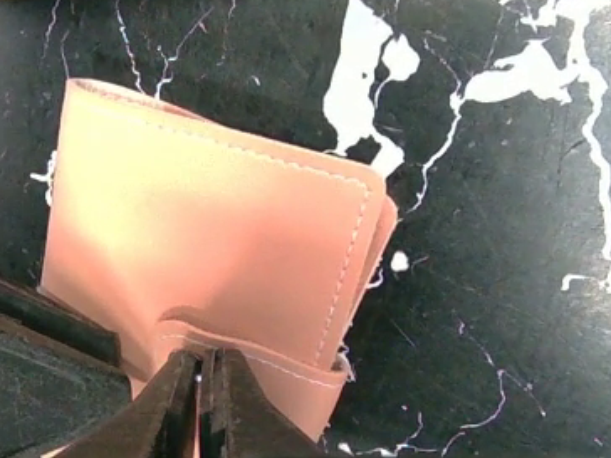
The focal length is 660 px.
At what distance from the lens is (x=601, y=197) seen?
0.138m

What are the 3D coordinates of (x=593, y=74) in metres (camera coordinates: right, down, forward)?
(0.054, -0.029, 0.132)

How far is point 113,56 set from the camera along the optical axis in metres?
0.155

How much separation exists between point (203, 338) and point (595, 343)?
3.33 inches

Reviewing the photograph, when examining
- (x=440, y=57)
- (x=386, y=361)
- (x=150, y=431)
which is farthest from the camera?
(x=386, y=361)

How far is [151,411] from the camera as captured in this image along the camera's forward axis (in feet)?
0.323

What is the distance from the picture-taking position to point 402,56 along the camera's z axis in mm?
140

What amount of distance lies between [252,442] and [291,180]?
60mm

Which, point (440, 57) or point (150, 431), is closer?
point (150, 431)

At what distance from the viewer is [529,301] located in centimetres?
14.7

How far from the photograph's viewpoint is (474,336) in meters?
0.152

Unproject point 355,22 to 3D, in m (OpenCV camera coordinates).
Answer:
(0.010, -0.042, 0.140)

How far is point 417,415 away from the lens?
16.1 cm

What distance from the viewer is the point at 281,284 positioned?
140mm

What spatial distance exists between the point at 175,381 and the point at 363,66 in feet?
0.246

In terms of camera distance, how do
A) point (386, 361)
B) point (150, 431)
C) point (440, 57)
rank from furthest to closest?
point (386, 361), point (440, 57), point (150, 431)

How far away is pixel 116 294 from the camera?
152mm

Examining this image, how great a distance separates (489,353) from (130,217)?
0.283ft

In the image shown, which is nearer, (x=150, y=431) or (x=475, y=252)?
(x=150, y=431)

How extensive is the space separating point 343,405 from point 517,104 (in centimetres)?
8.1

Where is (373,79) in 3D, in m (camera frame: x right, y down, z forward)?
(0.014, -0.031, 0.142)

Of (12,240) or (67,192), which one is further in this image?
(12,240)

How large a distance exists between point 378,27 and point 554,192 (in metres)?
0.049
